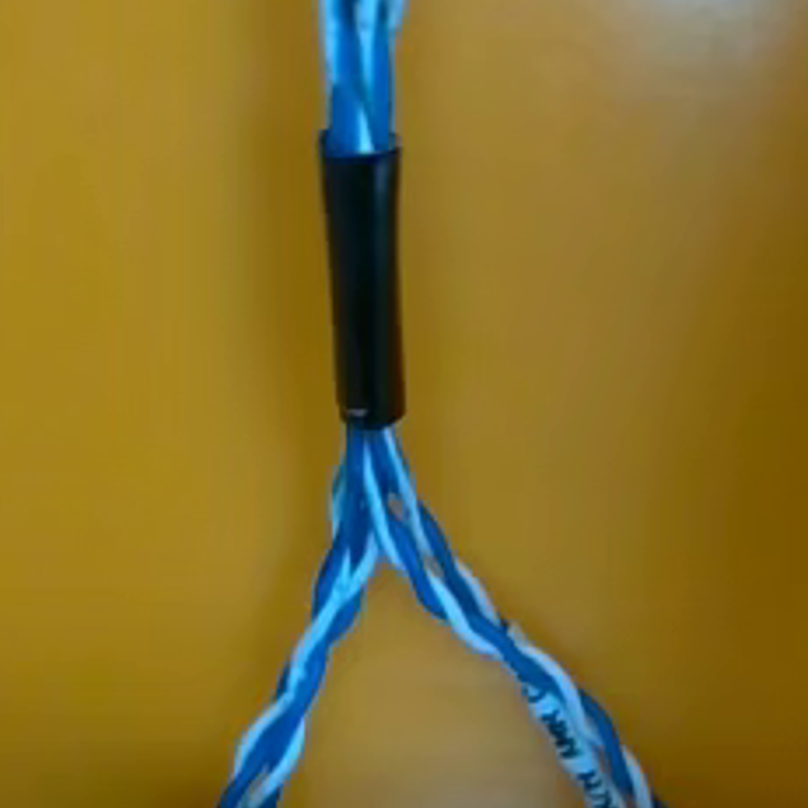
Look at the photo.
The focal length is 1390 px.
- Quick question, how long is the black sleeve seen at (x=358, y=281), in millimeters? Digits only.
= 20
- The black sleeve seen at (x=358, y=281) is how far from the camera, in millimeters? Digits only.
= 97
